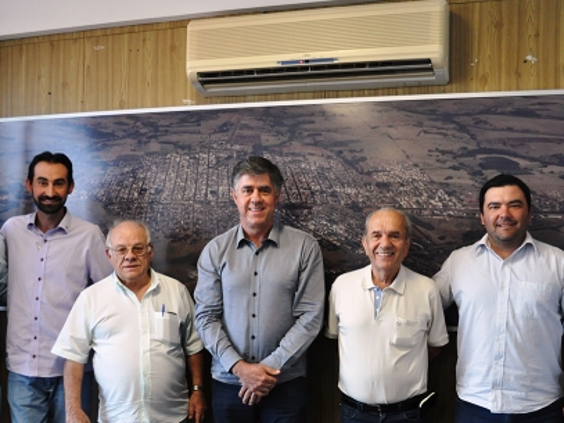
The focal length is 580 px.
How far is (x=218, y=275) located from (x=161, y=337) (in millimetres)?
371

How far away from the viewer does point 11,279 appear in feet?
9.91

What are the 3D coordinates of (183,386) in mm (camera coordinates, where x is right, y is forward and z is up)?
(-450, 2662, -798)

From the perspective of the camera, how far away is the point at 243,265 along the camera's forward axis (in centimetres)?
264

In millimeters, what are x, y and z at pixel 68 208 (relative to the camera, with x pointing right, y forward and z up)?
(-1268, 3454, 16)

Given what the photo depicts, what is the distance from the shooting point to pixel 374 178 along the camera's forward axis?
297cm

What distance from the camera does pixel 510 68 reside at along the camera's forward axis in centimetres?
283

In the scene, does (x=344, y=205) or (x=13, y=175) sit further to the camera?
(x=13, y=175)

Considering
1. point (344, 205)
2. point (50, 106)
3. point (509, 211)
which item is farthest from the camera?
point (50, 106)

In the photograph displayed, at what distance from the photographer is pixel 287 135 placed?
3094 mm

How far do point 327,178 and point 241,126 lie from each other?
1.81 feet

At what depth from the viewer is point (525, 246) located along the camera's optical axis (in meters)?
2.47

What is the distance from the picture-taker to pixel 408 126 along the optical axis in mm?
2923

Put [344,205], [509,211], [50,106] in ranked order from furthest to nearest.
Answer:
[50,106] > [344,205] > [509,211]

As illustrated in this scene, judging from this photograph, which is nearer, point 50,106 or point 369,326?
point 369,326

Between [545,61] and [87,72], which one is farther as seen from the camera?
[87,72]

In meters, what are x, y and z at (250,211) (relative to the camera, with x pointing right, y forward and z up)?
(-0.14, 2.58, 0.00)

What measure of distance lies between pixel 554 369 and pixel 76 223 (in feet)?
7.74

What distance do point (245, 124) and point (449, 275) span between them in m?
1.32

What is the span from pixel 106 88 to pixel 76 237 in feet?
3.21

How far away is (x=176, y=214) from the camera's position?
10.8ft

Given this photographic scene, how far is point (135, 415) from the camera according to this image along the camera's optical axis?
252 centimetres

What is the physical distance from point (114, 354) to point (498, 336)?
1.63m
